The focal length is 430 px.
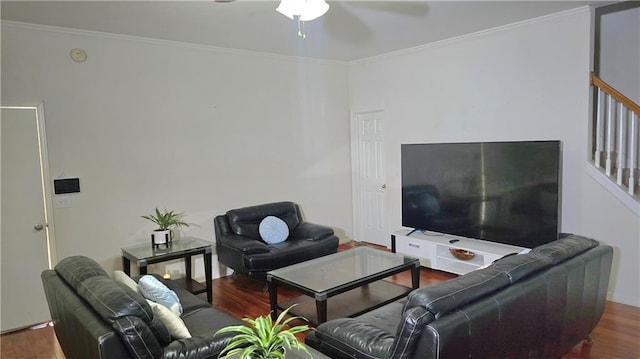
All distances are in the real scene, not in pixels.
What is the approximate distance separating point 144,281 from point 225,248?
2.03 meters

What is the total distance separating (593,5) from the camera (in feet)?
12.6

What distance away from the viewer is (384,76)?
5730 mm

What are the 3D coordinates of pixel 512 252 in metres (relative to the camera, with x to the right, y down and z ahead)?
(1.93, 0.73, 4.28)

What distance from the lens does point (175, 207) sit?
4727mm

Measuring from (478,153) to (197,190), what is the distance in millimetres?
3114

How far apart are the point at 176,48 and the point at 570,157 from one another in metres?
4.19

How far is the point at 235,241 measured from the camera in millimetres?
4570

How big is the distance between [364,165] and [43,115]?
3.94 m

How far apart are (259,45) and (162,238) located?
2.39m

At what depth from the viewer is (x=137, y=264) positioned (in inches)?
152

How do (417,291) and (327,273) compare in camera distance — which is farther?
(327,273)

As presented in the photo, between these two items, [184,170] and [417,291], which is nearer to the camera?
[417,291]

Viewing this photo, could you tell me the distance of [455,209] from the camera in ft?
15.6

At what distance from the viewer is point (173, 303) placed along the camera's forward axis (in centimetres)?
268

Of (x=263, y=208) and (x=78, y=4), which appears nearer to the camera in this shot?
(x=78, y=4)

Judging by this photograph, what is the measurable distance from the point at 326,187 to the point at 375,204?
0.74m

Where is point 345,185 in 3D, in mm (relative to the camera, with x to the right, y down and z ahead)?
(379, 89, 6336)

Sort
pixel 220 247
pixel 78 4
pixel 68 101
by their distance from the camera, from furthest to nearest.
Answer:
pixel 220 247, pixel 68 101, pixel 78 4

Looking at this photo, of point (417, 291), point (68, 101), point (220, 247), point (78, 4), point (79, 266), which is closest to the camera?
point (417, 291)

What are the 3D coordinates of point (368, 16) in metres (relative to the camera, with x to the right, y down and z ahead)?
(0.45, -1.50, 3.92)

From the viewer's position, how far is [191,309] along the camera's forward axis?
2975 millimetres

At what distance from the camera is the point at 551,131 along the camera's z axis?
4.23m
